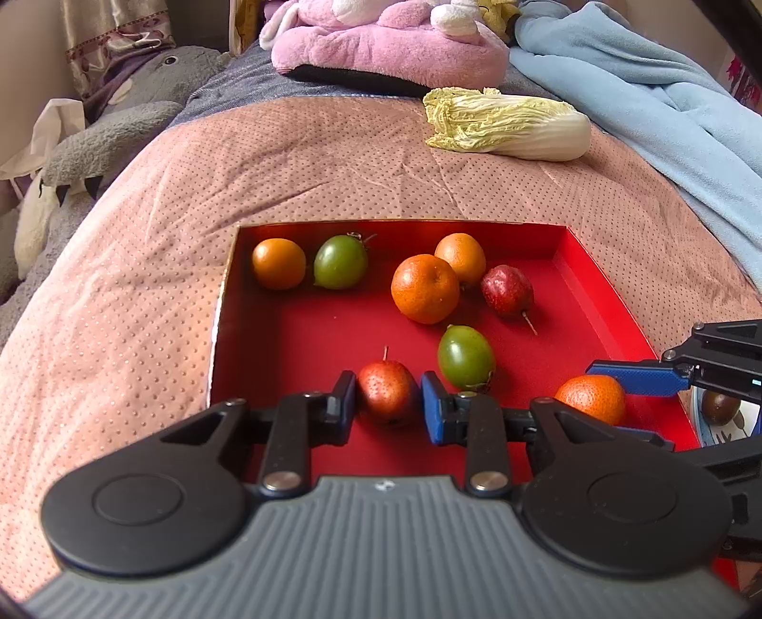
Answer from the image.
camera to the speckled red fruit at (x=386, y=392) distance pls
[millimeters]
139 millimeters.
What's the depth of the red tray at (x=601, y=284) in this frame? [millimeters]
215 millimeters.
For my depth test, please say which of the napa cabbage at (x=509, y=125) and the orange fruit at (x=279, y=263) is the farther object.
The napa cabbage.
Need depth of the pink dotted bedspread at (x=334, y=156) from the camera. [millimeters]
315 millimeters.
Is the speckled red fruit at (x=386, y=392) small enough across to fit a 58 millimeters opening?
Yes.
